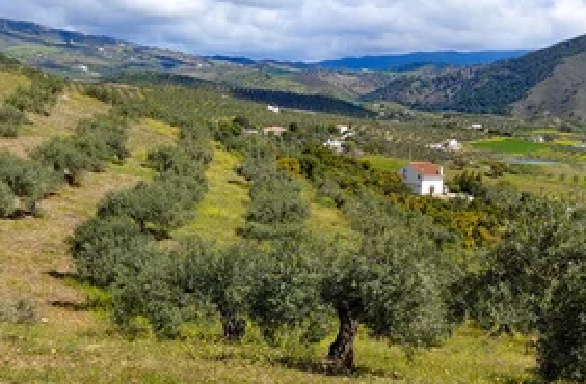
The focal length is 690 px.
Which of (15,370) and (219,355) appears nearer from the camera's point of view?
(15,370)

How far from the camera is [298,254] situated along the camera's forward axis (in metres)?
37.5

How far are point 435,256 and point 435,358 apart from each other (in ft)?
26.0

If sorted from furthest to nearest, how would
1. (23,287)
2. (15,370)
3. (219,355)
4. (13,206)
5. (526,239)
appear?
1. (13,206)
2. (23,287)
3. (219,355)
4. (15,370)
5. (526,239)

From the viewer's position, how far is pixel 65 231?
69.8 meters

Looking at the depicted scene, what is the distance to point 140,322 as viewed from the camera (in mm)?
41598

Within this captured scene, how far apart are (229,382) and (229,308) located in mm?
12608

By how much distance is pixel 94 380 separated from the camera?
2663 centimetres

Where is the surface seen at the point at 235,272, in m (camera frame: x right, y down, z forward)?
(-3.21, 4.75, 40.12)

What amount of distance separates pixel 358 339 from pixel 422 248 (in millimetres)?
14038

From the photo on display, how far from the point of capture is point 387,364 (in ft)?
119

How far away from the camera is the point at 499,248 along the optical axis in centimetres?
2269

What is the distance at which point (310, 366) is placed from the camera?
32.6 metres

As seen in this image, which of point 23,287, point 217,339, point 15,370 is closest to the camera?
point 15,370

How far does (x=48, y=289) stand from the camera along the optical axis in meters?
52.0

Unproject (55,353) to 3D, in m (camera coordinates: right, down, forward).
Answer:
(-10.57, 7.33, 31.72)

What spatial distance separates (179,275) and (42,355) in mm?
11566

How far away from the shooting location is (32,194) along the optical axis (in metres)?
72.3

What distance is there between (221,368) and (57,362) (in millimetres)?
6880

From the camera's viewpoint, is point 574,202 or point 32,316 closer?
point 574,202

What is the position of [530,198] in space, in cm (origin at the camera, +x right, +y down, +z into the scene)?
(836, 23, 2336)

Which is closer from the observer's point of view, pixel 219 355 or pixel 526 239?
pixel 526 239

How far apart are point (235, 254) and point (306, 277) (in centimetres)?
803
